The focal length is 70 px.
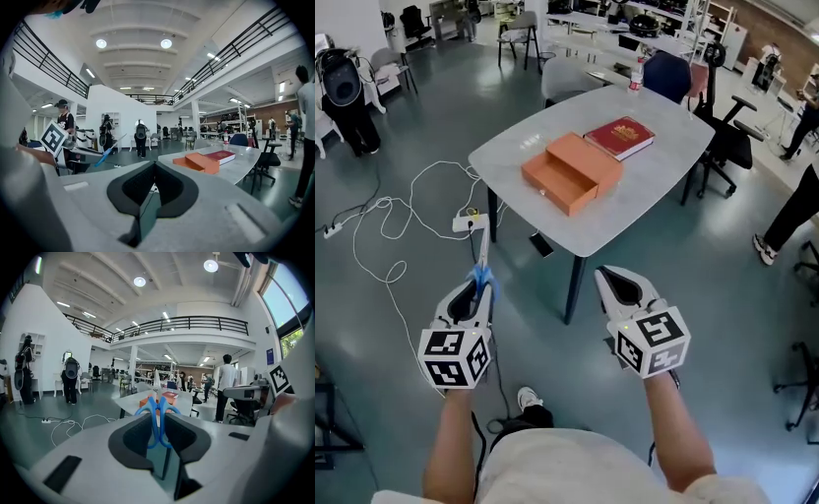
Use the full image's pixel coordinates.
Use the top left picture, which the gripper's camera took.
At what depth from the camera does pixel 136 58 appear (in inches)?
172.14

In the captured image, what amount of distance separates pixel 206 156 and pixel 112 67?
7.747 m

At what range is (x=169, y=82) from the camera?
6.544 m

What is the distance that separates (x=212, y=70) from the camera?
2.236 m

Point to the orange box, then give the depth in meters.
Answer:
[198,163], 0.453 meters

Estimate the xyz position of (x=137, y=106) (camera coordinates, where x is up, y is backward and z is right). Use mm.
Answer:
(1054, -3871, -1067)

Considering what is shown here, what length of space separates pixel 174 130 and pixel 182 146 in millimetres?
2465

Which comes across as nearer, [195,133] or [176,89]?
[195,133]

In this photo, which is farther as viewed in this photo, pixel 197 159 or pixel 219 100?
pixel 219 100

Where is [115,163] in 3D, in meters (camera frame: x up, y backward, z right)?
(-1.197, -2.025, -1.297)

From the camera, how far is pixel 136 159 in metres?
2.525

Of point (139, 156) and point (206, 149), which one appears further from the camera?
point (139, 156)

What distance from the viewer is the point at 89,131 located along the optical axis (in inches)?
111.59

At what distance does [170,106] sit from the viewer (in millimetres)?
5881

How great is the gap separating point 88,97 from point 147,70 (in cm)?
518.5

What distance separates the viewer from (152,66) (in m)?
5.122

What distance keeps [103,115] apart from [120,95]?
55.08 inches

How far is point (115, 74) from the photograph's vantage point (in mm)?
5446
